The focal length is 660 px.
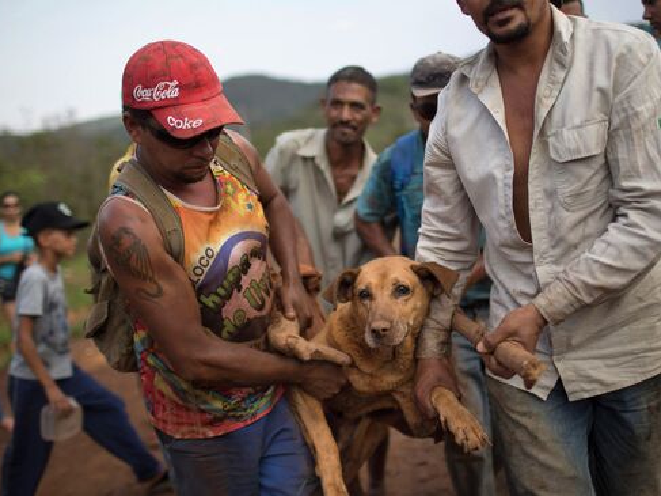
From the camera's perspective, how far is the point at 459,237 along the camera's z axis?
2865 millimetres

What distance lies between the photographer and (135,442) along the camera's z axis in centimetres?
528

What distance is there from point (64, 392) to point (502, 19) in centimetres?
413

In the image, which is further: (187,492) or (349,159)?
(349,159)

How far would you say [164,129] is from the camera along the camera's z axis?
2438 mm

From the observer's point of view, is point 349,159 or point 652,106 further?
point 349,159

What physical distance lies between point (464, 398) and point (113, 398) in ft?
9.53

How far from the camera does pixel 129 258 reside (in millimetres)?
2405

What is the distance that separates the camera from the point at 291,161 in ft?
16.7

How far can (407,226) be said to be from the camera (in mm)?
4218

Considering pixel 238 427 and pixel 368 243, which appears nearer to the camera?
pixel 238 427

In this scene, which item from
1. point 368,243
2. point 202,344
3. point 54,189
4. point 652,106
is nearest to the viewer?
point 652,106

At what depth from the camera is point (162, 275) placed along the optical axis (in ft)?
7.94

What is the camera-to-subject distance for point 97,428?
517 cm

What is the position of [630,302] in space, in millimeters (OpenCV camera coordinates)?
(1100, 199, 2357)

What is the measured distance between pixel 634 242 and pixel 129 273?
5.81 feet

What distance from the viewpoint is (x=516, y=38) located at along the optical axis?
231 cm

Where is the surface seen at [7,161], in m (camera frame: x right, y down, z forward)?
(-8.89, -2.40, 18.62)

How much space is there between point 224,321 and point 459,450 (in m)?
1.60

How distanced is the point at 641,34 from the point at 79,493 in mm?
5498

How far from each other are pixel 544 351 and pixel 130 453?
3.90 meters

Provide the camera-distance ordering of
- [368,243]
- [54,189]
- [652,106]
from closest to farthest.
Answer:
[652,106]
[368,243]
[54,189]

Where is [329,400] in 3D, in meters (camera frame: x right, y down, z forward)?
(-0.01, 0.74, 3.18)
